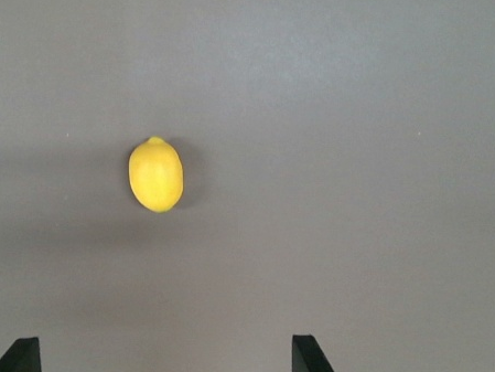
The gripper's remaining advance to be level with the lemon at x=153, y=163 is thirty-three centimetres.
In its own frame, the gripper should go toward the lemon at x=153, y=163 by three centimetres left and five centimetres up.
